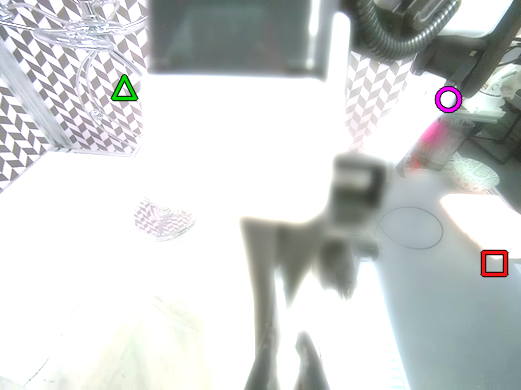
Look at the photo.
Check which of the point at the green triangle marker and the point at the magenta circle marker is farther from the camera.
the point at the green triangle marker

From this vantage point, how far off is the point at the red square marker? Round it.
~44 centimetres

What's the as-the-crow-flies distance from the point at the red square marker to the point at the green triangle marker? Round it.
~94 centimetres

